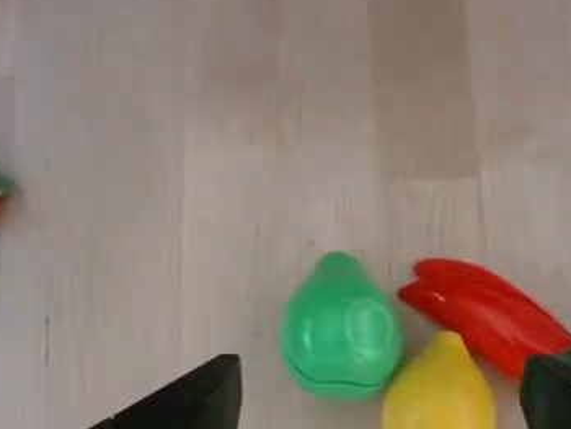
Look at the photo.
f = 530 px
Operator: Alignment to the yellow lemon, two components please: lateral and vertical. In millimetres, please. Number only. Use signs: + is right and up.
Robot: +32, -47
Operator: lateral delta fingertips to the red pepper seen at (462, 296)
In millimetres, please. Number only. Positive means right.
Robot: +47
Operator: In gripper-forward terms, how far away is the green pear-shaped fruit from the tips? In millimetres, please. Number only.
Robot: 74
Operator: If I wanted my jaws lined up with the green pear-shaped fruit, how far would I slide sideways? In millimetres, please. Number only. Use signs: + is right.
Robot: -3
Operator: how far till the fingertips are even with the yellow lemon
In millimetres, please. Number only.
Robot: 65
Operator: Let me know the depth of the red pepper seen at (462, 296). In millimetres, please. Number only.
Robot: 214
